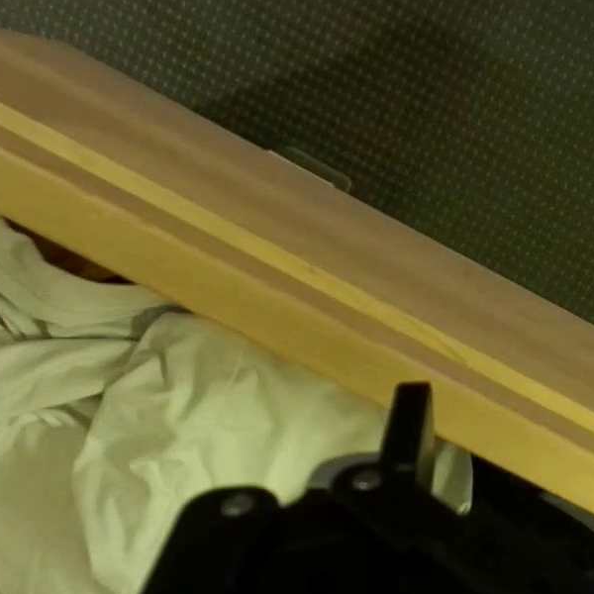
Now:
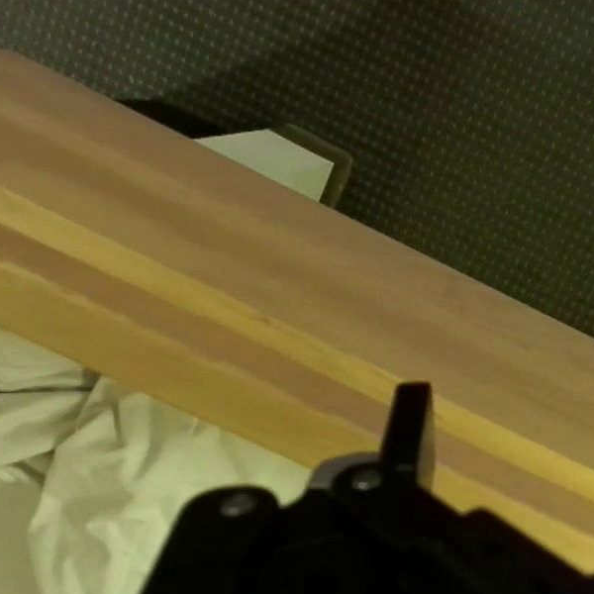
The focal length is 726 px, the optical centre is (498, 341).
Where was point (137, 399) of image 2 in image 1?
[182, 347]
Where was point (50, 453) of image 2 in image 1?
[99, 396]
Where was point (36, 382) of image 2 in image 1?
[89, 329]
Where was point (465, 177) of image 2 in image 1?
[461, 203]
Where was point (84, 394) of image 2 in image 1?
[132, 343]
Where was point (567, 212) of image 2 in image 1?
[559, 239]
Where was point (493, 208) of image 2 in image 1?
[487, 234]
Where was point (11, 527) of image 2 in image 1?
[53, 469]
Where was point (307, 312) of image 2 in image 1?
[346, 266]
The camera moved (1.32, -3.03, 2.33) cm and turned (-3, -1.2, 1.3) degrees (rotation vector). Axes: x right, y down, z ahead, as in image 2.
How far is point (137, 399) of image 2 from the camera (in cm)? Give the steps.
Match in image 1: (182, 347)
Lens distortion: small
Corrected for the turn = (182, 347) rotated by (3, 1.2, -1.3) degrees = (200, 316)
Parallax in y = 316 - 399 = -83 px
Pixels from centre = 316 - 341 = -25 px
Depth = (focal length · move down - pixels from centre · move ahead) / parallax = (726 · (-3.03) - (-25) · 2.33) / (-83) = (-2199.78 - (-58.25)) / (-83) = -2141.53 / (-83) = 25.8 cm
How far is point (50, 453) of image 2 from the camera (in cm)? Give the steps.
Match in image 1: (99, 396)
Lens distortion: small
Corrected for the turn = (99, 396) rotated by (3, 1.2, -1.3) degrees = (121, 366)
Parallax in y = 366 - 453 = -87 px
Pixels from centre = 366 - 341 = 25 px
Depth = (focal length · move down - pixels from centre · move ahead) / parallax = (726 · (-3.03) - 25 · 2.33) / (-87) = (-2199.78 - 58.25) / (-87) = -2258.03 / (-87) = 26.0 cm
